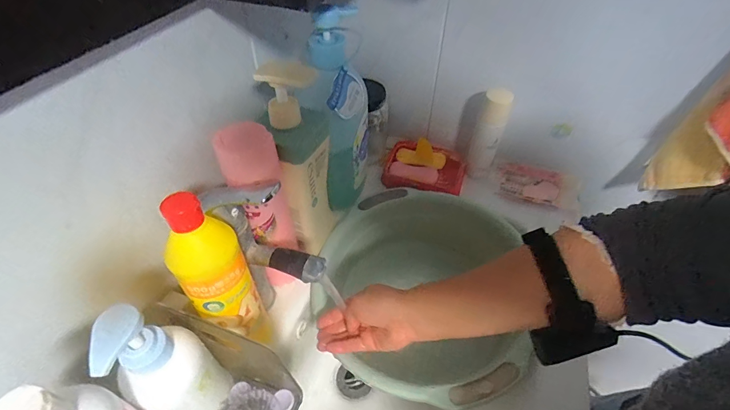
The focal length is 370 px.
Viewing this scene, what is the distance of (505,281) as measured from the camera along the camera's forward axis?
32.6cm

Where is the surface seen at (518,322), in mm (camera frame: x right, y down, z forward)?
(137, 105, 328)

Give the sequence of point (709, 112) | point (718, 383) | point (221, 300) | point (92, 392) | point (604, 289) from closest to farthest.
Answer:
point (718, 383), point (92, 392), point (604, 289), point (221, 300), point (709, 112)

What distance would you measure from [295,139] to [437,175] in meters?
0.303

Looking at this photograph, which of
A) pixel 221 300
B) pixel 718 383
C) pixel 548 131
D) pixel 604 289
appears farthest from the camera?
pixel 548 131

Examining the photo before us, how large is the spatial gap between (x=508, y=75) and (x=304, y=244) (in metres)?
0.401

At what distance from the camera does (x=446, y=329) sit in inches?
13.71

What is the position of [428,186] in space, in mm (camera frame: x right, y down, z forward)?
(109, -32, 626)

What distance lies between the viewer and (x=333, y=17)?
437mm

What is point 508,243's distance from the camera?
1.881ft

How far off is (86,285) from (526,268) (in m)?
0.379

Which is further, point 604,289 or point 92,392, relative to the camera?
point 604,289

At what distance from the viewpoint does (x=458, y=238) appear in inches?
23.45

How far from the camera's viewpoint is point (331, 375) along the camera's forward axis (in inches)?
21.55

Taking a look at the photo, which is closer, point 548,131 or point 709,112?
point 709,112

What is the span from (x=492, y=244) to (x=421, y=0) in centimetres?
38.2

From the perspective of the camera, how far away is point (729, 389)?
0.193 meters

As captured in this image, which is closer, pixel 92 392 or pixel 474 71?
pixel 92 392

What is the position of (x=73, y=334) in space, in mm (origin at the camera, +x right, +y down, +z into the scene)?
(-248, 110, 312)

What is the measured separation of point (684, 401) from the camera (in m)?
0.211

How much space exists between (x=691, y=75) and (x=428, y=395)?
1.786 feet

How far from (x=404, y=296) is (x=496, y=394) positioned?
0.500 ft

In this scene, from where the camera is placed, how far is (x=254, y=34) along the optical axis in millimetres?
449
